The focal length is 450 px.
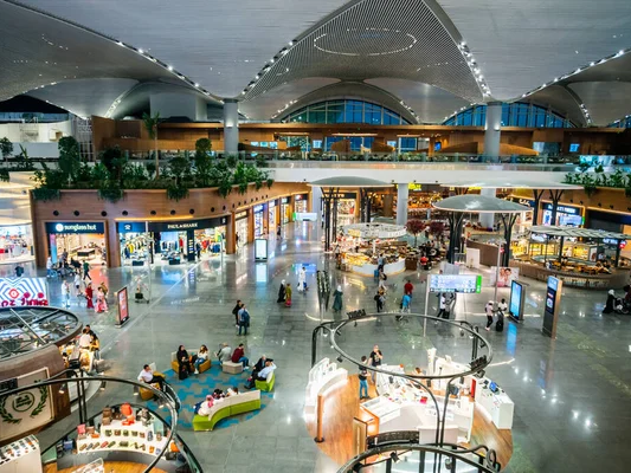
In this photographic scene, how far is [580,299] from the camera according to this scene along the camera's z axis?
20702 mm

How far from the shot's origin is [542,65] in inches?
1290

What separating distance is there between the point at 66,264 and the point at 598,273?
27.7 meters

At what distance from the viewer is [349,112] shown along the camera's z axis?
60123 millimetres

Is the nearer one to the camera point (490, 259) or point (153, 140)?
point (490, 259)

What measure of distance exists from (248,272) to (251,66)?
59.1 ft

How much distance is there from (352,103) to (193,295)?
46061 mm

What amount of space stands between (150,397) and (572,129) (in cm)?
5790

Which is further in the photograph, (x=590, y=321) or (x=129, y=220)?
(x=129, y=220)

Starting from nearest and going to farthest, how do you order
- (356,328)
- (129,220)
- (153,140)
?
(356,328), (129,220), (153,140)

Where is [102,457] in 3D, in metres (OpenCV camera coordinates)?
(-4.29, 4.44, 8.89)

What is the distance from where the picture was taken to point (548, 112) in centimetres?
5899

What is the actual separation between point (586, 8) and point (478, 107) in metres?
37.7

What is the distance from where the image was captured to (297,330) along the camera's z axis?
1561 centimetres

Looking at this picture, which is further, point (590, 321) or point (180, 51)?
point (180, 51)

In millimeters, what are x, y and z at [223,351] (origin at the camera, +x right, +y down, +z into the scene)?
(-2668, 3330, 12806)

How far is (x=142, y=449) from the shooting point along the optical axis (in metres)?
8.97

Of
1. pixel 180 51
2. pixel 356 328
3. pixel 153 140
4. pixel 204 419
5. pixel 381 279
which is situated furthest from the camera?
pixel 153 140

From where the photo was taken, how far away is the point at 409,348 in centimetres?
1452

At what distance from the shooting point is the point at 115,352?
1360 centimetres

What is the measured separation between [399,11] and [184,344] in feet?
76.5

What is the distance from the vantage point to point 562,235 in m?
23.2

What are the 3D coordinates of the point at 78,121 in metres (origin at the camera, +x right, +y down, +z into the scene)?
(-18.71, -9.11, 34.86)
